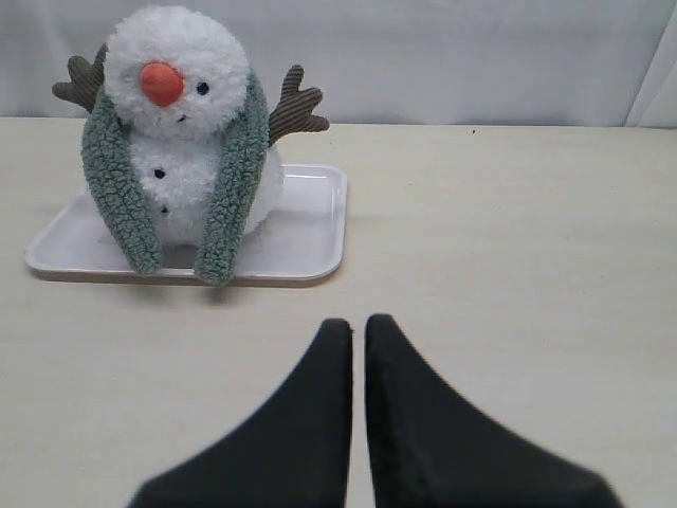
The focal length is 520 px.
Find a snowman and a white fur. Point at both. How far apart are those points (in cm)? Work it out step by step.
Snowman: at (184, 169), depth ≈ 39.0 cm
White fur: at (180, 37), depth ≈ 36.1 cm
Gap in the image plane ≈ 8.7 cm
Depth gap = 39.0 − 36.1 = 2.9 cm
Total distance = √(gap in the image plane² + depth gap²) = √(8.7² + 2.9²) = 9.2 cm
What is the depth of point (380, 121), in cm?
69.8
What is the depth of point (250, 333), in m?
0.375
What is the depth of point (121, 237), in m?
0.374
